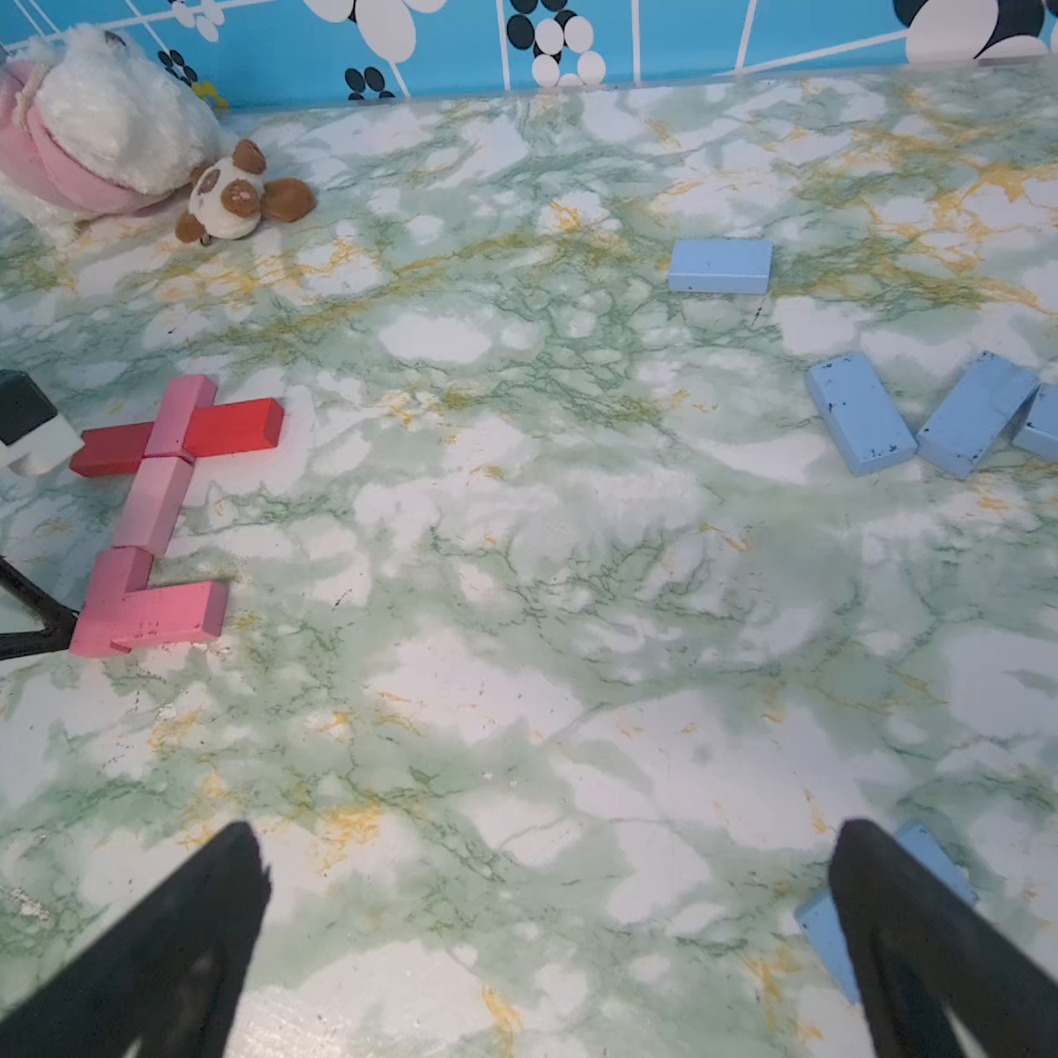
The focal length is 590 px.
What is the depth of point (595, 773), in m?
0.271
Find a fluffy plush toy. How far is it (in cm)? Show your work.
Location: (232, 196)
Edge pixels: (228, 158), (250, 231)
Apparent span = sqrt((250 - 228)^2 + (231 - 158)^2) = 76 px
Physical span: about 5.8 cm
Distance from the camera = focal length * physical span / apparent span = 590 * 5.8 / 76 = 45.0 cm
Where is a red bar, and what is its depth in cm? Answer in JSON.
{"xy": [232, 428], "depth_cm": 39.1}
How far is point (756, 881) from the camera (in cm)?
24.3
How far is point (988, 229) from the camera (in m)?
0.356
